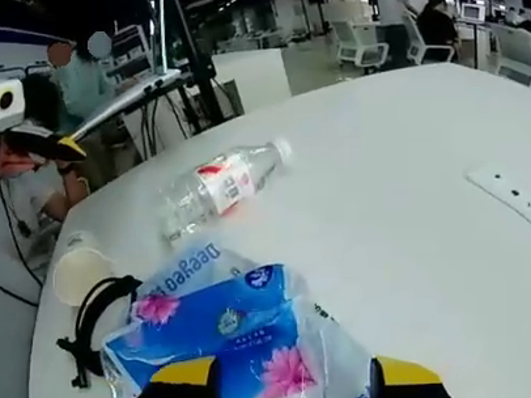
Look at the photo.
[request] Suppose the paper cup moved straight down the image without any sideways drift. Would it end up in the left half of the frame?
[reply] yes
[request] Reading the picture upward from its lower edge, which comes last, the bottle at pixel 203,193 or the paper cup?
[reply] the bottle
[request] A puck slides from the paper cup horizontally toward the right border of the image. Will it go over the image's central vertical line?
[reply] yes
